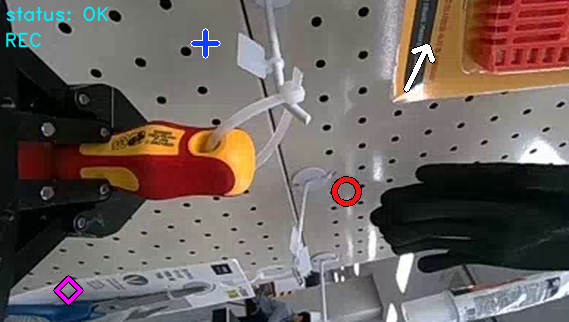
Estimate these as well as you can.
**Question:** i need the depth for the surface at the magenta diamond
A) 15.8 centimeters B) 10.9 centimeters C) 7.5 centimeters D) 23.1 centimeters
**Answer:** D

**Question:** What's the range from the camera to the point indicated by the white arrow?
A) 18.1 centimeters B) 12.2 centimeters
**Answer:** B

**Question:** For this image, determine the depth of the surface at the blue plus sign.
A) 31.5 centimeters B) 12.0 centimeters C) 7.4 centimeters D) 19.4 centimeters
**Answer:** D

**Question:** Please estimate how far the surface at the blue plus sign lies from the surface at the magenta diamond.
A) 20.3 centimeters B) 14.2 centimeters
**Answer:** A

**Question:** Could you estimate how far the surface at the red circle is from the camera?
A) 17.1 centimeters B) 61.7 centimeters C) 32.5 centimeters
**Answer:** C

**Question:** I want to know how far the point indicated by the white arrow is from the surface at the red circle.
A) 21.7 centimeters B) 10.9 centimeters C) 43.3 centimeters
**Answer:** A

